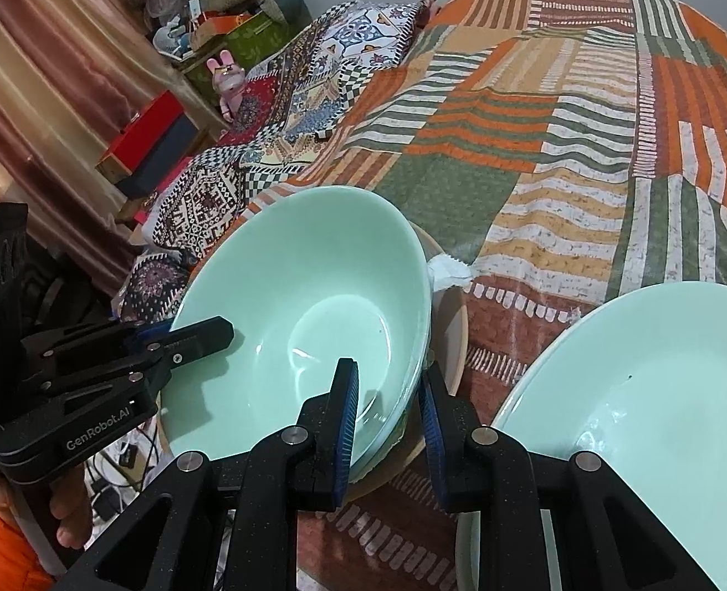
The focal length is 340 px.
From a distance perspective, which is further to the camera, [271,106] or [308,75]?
[271,106]

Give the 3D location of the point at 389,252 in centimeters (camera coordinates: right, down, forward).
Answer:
(1.1, -1.8, 14.1)

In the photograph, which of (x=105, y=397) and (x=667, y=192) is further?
(x=667, y=192)

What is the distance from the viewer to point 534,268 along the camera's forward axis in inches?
6.66

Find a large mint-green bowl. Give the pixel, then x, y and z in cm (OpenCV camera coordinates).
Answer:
(311, 298), at (-2.9, 0.2, 18.6)

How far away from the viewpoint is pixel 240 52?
107.0cm

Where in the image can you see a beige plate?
[452, 331]

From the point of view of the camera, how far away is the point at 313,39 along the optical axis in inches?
25.48

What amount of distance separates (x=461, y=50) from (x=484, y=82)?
0.617ft

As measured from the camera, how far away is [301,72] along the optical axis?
24.59 inches

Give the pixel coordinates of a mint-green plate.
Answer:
[687, 420]

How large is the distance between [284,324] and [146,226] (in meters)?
0.638

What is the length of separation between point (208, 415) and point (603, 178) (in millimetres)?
277

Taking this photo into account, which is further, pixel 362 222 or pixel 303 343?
pixel 303 343

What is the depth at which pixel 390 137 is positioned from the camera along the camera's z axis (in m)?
0.300

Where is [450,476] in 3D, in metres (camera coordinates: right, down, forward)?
(0.019, 0.041, 0.067)

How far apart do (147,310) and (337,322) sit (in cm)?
48.7

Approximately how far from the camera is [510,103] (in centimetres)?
26.3

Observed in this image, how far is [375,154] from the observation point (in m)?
0.295

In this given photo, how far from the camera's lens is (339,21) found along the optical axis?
1.882 feet

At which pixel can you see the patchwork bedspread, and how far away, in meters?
(560, 143), 0.213 meters
